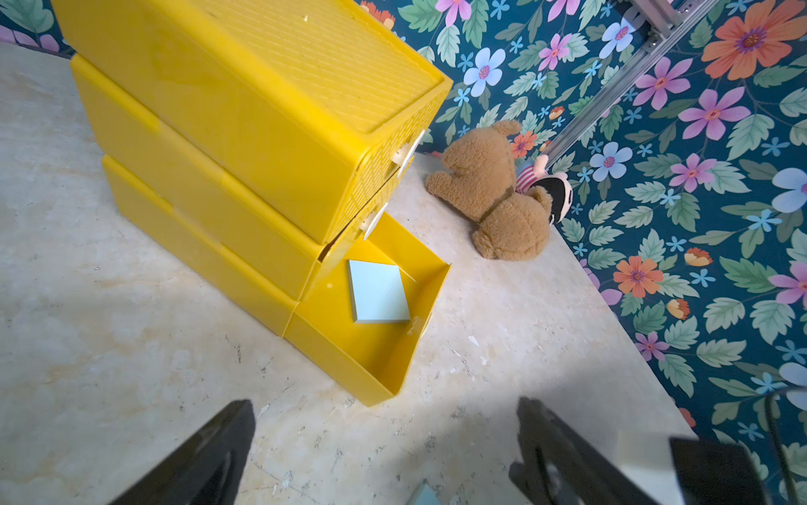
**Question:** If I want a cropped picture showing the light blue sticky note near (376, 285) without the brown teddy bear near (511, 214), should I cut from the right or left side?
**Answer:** Right.

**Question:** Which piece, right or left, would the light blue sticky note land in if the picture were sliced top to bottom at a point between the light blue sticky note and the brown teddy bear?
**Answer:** Left.

